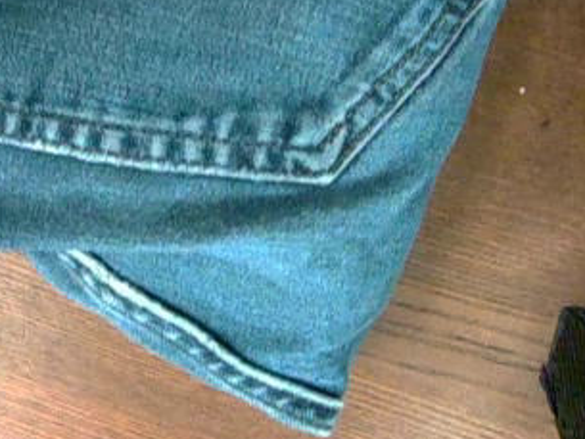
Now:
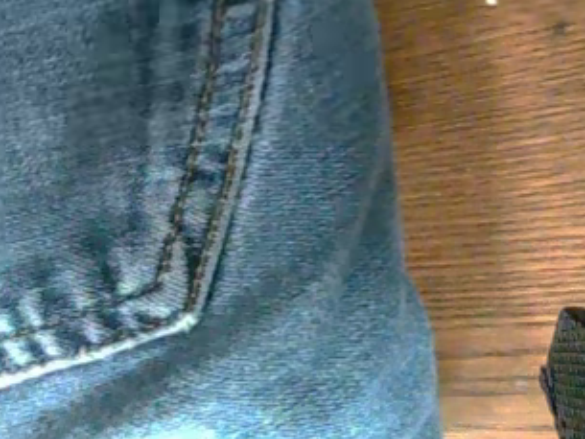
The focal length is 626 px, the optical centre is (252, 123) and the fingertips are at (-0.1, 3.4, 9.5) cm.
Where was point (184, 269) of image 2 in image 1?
[339, 147]
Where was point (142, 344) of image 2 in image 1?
[286, 182]
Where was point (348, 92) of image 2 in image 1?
[465, 95]
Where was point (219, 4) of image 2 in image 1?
[445, 9]
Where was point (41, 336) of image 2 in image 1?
[218, 146]
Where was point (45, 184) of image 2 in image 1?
[279, 51]
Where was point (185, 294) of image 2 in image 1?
[332, 162]
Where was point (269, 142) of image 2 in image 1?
[424, 98]
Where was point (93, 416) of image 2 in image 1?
[223, 217]
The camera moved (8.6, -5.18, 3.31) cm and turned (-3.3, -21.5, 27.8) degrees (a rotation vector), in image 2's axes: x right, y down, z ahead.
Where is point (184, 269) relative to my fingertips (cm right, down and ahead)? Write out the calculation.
Match in image 1: (339, 147)
Lens distortion: small
With the camera's turn undone = (339, 147) rotated by (3.3, 21.5, -27.8) degrees = (587, 2)
Shift in x = 587 - 184 = 403 px
Pixels from centre = 587 - 252 = 335 px
Depth = (focal length · move right - pixels from centre · move ahead) / shift = (626 · 8.6 - 335 · 3.31) / 403 = (5383.6 - 1108.85) / 403 = 4274.75 / 403 = 10.6 cm
Right of the camera = (x - centre x) · depth / focal length = (184 - 252) · 10.6 / 626 = -1.2 cm
Down from the camera = (y - centre y) · depth / focal length = (269 - 123) · 10.6 / 626 = 2.5 cm
From the fingertips = (right, down, depth) - fingertips = (-1.2, 2.5, 10.6) - (-0.1, 3.4, 9.5) = (-1.1, -0.9, 1.1) cm
Would the fingertips close on that exact spot? maybe
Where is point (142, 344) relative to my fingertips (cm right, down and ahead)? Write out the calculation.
Match in image 1: (286, 182)
Lens distortion: small
With the camera's turn undone = (286, 182) rotated by (3.3, 21.5, -27.8) degrees = (546, 66)
Shift in x = 546 - 142 = 404 px
Pixels from centre = 546 - 252 = 294 px
Depth = (focal length · move right - pixels from centre · move ahead) / shift = (626 · 8.6 - 294 · 3.31) / 404 = (5383.6 - 973.14) / 404 = 4410.46 / 404 = 10.9 cm
Right of the camera = (x - centre x) · depth / focal length = (142 - 252) · 10.9 / 626 = -1.9 cm
Down from the camera = (y - centre y) · depth / focal length = (344 - 123) · 10.9 / 626 = 3.8 cm
From the fingertips = (right, down, depth) - fingertips = (-1.9, 3.8, 10.9) - (-0.1, 3.4, 9.5) = (-1.8, 0.4, 1.4) cm
Would the fingertips close on that exact spot? maybe
